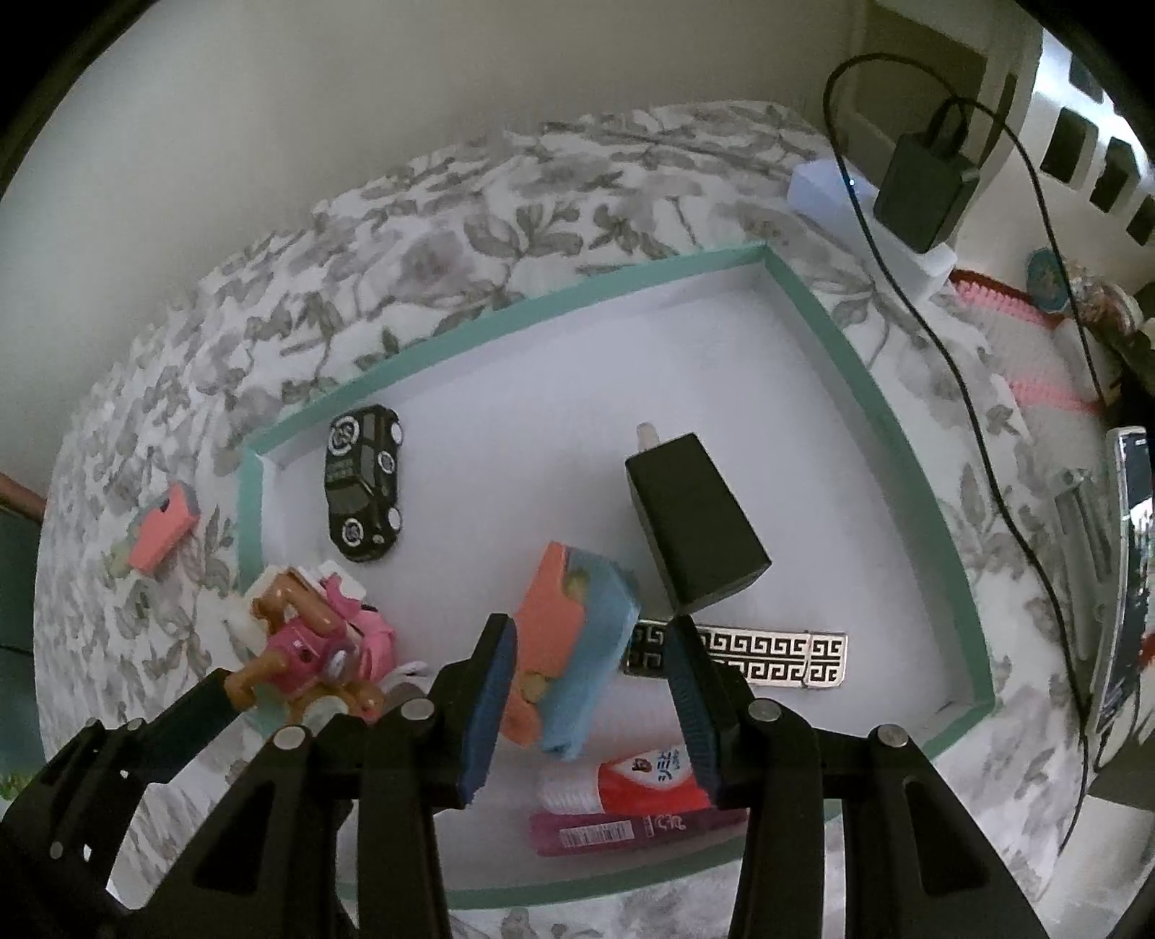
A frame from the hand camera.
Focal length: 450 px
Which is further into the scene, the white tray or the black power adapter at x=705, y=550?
the white tray
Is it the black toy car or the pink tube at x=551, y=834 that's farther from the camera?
the black toy car
